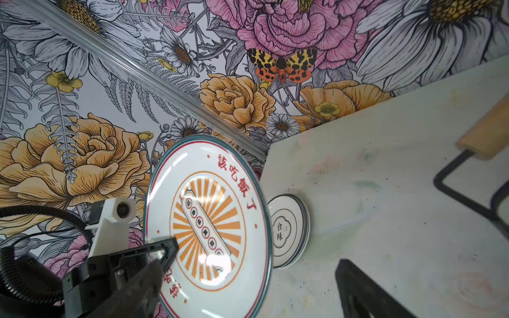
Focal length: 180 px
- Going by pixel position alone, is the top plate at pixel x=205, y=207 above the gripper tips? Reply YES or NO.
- YES
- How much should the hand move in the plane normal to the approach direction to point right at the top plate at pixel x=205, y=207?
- left by 4.3 centimeters, down by 3.0 centimeters
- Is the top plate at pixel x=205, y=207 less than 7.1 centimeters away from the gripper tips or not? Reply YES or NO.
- NO
